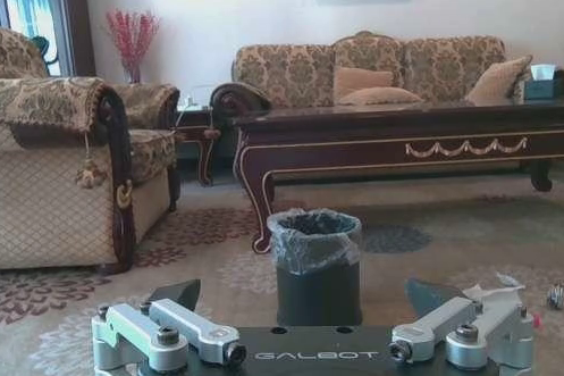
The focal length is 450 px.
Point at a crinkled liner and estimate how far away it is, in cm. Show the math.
Pixel: (313, 241)
Endpoints: (271, 246), (361, 231)
Span in the image = √((361 − 271)² + (246 − 231)²) = 91 px
Actual span ≈ 22.5 cm
Depth = focal length × actual span ÷ span in the image = 450 × 22.5 ÷ 91 = 111.3 cm
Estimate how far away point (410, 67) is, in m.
3.42
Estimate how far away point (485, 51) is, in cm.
338.6
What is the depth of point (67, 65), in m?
3.27
